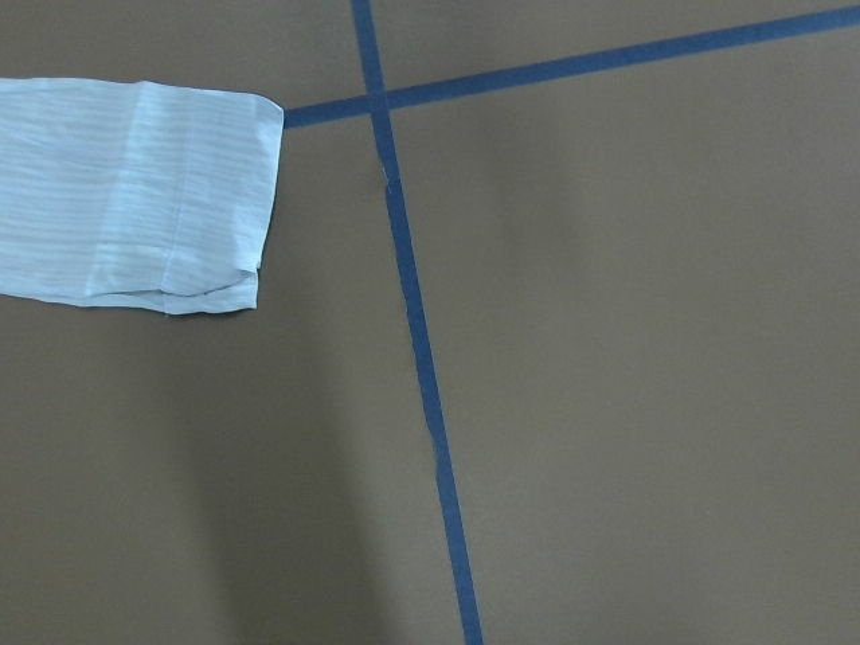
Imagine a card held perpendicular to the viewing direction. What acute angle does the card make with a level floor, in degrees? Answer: 2 degrees
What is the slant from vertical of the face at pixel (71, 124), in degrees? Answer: 88 degrees
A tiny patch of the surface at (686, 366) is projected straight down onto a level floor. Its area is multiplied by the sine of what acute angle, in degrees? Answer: 90 degrees
